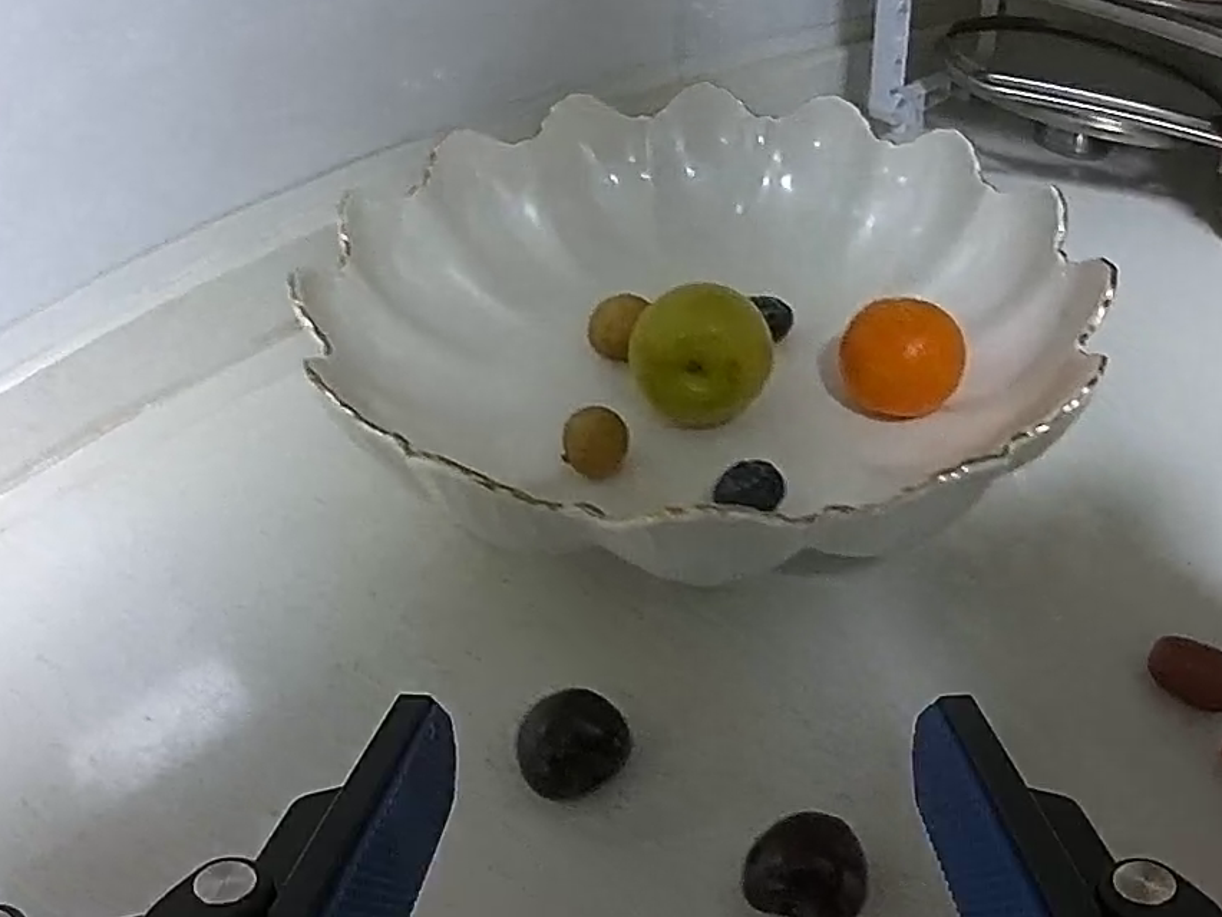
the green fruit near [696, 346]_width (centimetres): 5
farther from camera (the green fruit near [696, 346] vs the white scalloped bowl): white scalloped bowl
